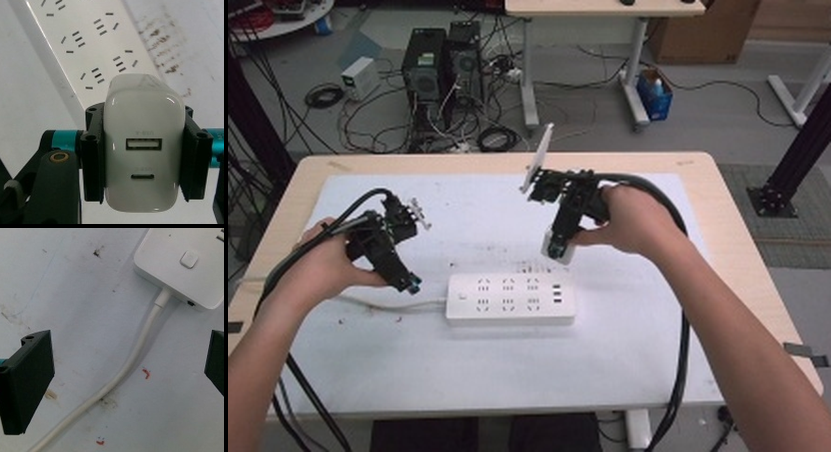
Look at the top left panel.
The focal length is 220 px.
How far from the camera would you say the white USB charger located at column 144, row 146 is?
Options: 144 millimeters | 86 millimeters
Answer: 86 millimeters
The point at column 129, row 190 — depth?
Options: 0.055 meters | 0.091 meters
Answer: 0.091 meters
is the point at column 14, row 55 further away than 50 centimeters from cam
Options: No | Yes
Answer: No
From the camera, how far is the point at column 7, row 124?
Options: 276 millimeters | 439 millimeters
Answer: 276 millimeters
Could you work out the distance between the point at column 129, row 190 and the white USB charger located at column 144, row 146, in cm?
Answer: 2.0 centimeters
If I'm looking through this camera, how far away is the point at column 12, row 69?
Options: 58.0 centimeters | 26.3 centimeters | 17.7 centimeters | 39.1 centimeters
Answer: 26.3 centimeters
